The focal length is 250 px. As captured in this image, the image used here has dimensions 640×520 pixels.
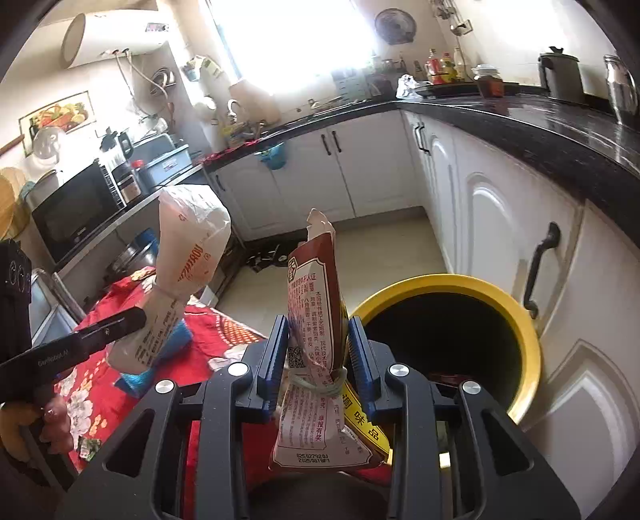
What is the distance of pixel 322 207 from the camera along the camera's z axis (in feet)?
4.96

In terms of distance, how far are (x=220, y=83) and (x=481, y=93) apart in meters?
1.98

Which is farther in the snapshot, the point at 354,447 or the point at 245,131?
the point at 245,131

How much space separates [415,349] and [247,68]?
2.19 m

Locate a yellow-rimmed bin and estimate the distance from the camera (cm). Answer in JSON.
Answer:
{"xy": [460, 288], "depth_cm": 30.9}

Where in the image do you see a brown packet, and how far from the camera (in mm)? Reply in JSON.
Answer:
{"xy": [316, 312], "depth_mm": 101}

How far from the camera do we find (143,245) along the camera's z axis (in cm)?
109.5

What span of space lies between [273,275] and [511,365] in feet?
4.53

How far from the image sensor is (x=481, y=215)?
0.38m

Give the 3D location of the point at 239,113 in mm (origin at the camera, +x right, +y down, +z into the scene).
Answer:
(-586, -1105, 1512)

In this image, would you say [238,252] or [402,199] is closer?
[402,199]

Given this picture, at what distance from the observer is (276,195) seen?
1511 millimetres

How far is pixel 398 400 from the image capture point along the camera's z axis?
6.7 cm

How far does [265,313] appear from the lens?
123.8 centimetres

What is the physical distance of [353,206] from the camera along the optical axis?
1.47 m

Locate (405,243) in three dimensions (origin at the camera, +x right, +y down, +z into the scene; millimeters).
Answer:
(481, -105, 1287)

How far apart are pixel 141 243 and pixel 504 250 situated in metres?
1.50

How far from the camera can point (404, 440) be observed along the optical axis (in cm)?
4.8

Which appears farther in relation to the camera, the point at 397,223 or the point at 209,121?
the point at 209,121
